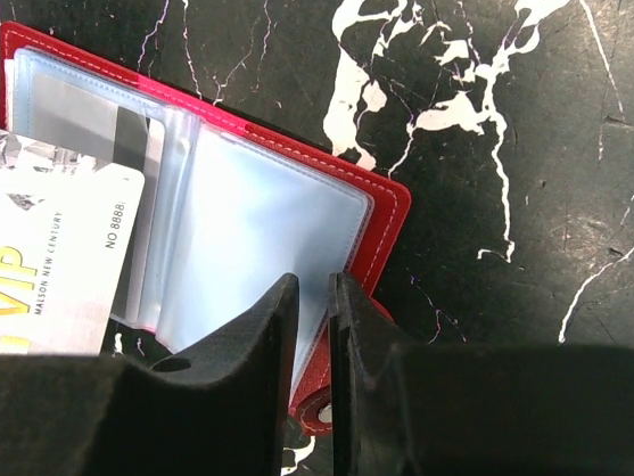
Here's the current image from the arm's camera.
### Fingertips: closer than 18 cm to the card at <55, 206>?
yes

